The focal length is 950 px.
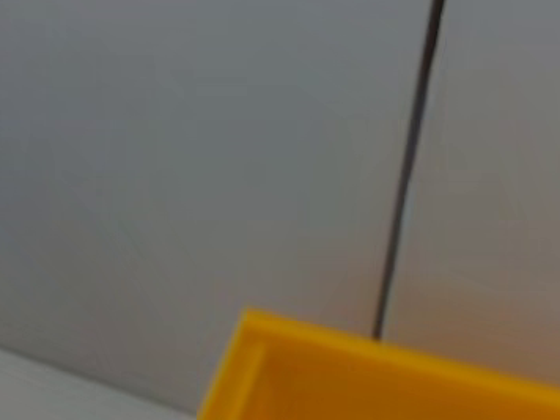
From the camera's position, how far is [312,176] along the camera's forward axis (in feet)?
1.038

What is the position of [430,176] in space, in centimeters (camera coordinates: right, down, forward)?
(4.8, -1.0, 30.0)

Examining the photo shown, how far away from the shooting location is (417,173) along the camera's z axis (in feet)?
0.989

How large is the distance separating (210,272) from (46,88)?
9.0 centimetres

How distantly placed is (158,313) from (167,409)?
0.065 meters

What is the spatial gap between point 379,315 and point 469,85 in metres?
0.105

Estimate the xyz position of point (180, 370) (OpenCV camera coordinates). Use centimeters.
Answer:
(-4.2, 6.7, 40.2)

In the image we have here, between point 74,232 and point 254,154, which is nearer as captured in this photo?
point 254,154

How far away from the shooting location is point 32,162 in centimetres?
36.1

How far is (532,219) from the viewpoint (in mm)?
297

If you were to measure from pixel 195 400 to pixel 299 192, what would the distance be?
0.428 feet

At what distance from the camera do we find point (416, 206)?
1.016 feet

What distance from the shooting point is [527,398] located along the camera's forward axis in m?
0.297

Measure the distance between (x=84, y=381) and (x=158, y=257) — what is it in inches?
4.03

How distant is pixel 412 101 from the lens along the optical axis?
0.286 m

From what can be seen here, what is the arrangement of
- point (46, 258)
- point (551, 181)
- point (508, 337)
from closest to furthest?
point (551, 181), point (508, 337), point (46, 258)

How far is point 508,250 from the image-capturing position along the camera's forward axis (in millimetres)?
308

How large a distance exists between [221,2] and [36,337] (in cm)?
20.2

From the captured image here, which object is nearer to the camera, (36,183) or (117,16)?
(117,16)

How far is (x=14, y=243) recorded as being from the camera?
0.392 m

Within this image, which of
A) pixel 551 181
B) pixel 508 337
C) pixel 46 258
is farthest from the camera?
pixel 46 258

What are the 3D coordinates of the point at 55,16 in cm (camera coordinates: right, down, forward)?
(-7.4, -6.4, 31.6)

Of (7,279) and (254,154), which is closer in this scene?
(254,154)
